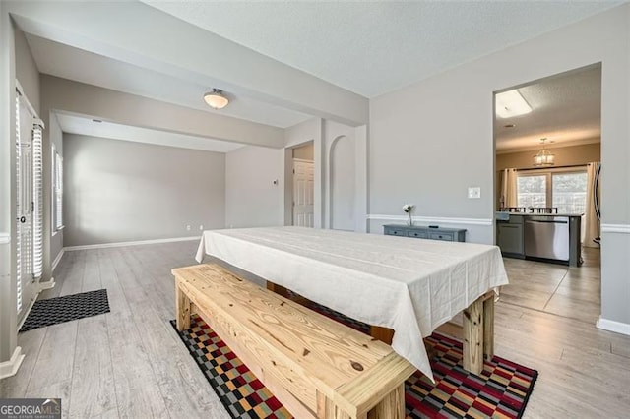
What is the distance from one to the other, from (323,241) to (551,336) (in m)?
1.93

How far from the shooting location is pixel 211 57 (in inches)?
99.7

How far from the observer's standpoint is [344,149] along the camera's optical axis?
4754 millimetres

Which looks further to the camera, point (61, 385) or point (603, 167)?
point (603, 167)

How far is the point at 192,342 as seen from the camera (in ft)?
6.63

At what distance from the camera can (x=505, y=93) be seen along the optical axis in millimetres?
3641

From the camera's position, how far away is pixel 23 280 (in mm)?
2516

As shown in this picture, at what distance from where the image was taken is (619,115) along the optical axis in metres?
2.19

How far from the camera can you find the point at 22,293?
2406mm

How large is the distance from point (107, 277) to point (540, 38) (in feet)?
18.9

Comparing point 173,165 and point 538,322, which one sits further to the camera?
point 173,165

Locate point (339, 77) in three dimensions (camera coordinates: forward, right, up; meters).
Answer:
(3.41, 0.30, 1.66)

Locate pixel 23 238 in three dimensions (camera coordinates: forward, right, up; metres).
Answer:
(2.55, -2.74, -0.27)

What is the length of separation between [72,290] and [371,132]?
4418mm

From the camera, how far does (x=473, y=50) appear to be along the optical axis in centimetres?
284

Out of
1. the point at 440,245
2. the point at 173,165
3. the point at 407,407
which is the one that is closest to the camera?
the point at 407,407

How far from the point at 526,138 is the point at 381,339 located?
717 cm

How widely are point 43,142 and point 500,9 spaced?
201 inches

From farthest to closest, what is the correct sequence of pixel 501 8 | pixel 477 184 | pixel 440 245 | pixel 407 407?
pixel 477 184 → pixel 501 8 → pixel 440 245 → pixel 407 407

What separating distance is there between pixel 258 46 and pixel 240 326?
8.64 ft

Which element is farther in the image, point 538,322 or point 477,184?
point 477,184

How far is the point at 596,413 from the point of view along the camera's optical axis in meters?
1.33

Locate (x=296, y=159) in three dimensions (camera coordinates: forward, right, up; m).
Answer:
(6.16, -0.41, 1.13)
